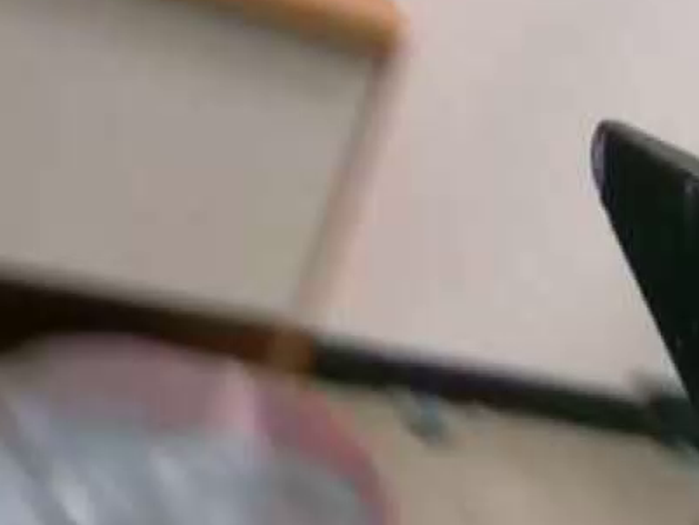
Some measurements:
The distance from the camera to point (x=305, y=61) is 47.0 centimetres.
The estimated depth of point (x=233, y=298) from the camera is 52.4 centimetres.
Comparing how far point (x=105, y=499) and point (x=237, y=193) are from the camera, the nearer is point (x=105, y=499).
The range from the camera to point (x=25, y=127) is 42.2 centimetres.
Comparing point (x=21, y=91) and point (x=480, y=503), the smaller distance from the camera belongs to point (x=21, y=91).
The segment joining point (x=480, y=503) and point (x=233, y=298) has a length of 57.0 centimetres.
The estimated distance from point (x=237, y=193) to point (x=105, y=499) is 18.2 centimetres.
